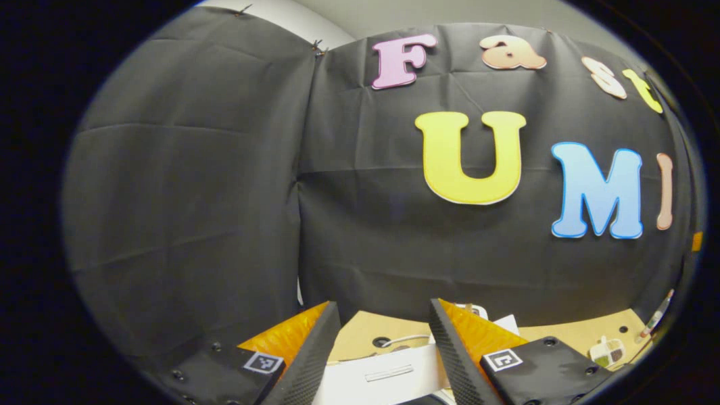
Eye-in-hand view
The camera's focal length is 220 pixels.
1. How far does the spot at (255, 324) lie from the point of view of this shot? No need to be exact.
62 cm
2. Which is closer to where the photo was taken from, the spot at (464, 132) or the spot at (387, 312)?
The spot at (464, 132)
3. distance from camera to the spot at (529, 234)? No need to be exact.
46 cm
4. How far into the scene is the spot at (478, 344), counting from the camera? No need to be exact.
7 cm
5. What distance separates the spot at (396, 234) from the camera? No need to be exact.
66 cm
